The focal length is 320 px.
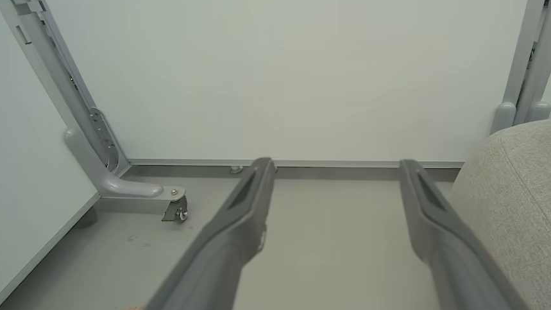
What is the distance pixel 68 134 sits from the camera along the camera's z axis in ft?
2.37

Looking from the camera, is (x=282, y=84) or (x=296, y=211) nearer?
(x=282, y=84)

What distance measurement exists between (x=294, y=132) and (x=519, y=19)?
0.50 metres

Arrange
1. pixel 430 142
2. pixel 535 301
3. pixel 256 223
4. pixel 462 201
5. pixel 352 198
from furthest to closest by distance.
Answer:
pixel 352 198
pixel 430 142
pixel 462 201
pixel 535 301
pixel 256 223

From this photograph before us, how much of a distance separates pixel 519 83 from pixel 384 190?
37.6 centimetres

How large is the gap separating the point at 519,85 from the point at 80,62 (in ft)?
3.13

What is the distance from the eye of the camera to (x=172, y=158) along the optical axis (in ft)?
2.91

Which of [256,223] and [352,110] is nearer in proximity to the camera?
[256,223]

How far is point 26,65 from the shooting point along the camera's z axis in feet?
2.11

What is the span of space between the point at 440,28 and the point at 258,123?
43.9 cm

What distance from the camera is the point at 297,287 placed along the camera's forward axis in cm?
60.4

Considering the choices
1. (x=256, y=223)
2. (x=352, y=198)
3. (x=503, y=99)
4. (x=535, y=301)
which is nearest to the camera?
(x=256, y=223)

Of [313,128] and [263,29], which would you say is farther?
[313,128]

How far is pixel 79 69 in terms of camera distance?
2.574 feet

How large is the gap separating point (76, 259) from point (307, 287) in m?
0.53

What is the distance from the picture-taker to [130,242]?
2.573ft

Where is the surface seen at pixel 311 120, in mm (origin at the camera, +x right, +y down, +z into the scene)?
(83, -79, 717)

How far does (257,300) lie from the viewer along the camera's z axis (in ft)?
1.97

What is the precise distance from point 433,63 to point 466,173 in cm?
27.7

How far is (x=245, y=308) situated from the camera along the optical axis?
59.2 centimetres

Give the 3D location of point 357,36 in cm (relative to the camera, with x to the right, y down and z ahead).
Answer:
(15.8, -22.9, 58.1)

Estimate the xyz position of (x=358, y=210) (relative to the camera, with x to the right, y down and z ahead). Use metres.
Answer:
(0.194, 0.132, 0.724)

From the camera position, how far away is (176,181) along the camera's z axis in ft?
3.10
